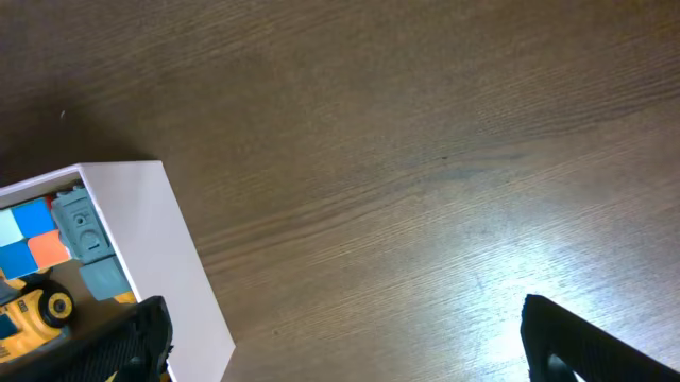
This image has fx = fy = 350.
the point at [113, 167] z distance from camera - 23.1 cm
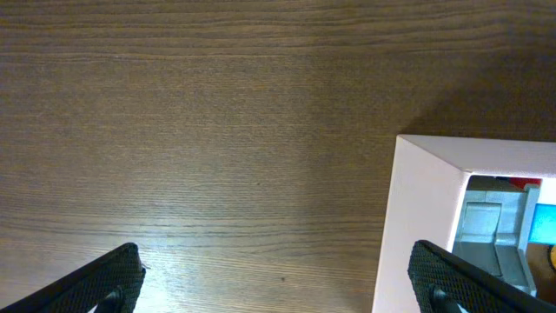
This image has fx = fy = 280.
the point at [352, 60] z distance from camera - 20.9 cm
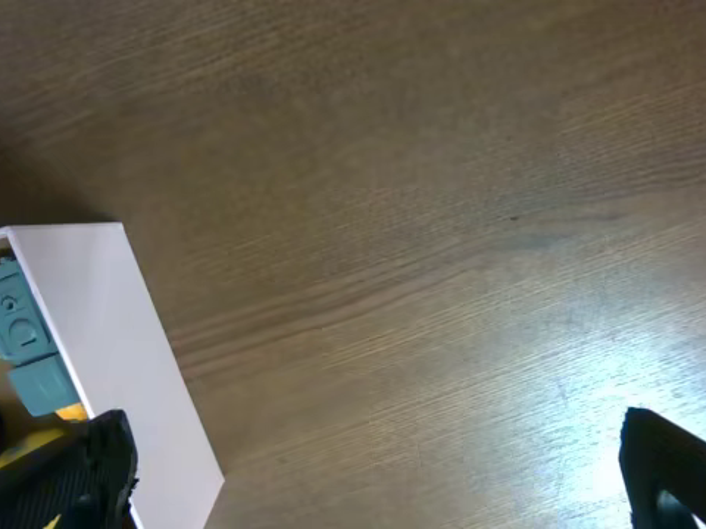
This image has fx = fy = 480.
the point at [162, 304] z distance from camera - 31.1 cm
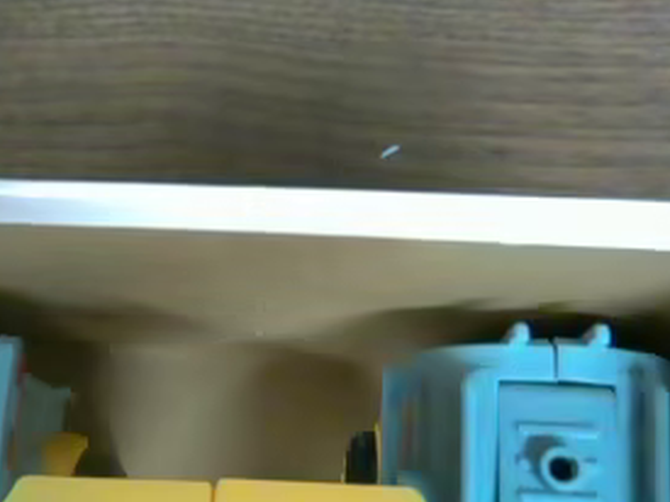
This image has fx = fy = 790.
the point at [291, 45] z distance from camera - 23.7 cm
